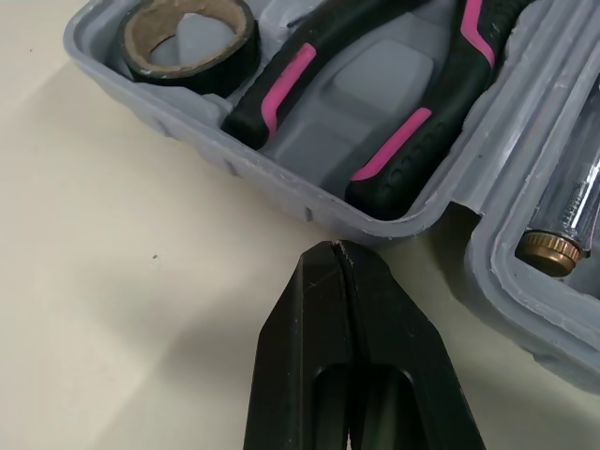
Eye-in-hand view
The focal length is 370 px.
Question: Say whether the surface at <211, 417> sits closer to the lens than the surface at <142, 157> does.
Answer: Yes.

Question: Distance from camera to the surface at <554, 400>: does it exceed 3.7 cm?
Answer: Yes.

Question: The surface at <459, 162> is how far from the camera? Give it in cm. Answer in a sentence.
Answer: Relative to the camera, the surface at <459, 162> sits at a depth of 8.9 cm.

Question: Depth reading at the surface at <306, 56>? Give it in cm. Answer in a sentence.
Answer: Along the camera's viewing axis, the surface at <306, 56> is 10.7 cm out.

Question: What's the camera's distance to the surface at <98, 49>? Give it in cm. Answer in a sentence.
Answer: In this image, the depth of the surface at <98, 49> is roughly 11.2 cm.

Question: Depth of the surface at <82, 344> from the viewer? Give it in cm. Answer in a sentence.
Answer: The surface at <82, 344> sits 9.5 cm from the camera.

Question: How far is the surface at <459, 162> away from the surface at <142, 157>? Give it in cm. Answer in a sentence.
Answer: Measured in 3D, the distance from the surface at <459, 162> to the surface at <142, 157> is 8.9 cm.

